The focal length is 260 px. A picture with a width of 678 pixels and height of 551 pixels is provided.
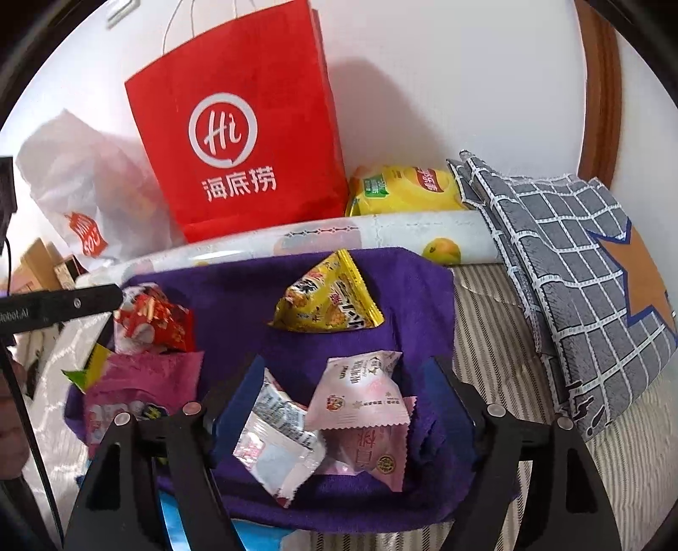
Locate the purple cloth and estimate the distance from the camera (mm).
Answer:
[237,293], 243 mm

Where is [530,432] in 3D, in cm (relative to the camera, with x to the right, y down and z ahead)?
(6.2, 4.7, 6.0)

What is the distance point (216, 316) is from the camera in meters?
0.230

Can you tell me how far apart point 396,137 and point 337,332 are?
29.0 centimetres

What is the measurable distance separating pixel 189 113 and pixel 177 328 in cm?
21.7

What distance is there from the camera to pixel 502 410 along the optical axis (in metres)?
0.069

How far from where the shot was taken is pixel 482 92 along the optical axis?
0.257 m

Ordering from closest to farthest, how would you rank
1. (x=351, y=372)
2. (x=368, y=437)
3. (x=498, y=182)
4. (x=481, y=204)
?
(x=368, y=437), (x=351, y=372), (x=498, y=182), (x=481, y=204)

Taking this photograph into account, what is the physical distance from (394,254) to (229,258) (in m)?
0.159

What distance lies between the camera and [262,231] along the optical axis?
255mm

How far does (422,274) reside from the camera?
20.4 cm

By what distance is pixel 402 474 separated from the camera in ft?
0.337

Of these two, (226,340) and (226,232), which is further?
(226,232)

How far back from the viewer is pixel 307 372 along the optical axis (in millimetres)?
182

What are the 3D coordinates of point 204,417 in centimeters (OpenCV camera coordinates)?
(-4.5, 4.1, 6.8)

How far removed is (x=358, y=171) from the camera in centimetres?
32.5

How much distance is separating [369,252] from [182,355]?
18.5cm

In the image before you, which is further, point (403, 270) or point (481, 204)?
point (481, 204)
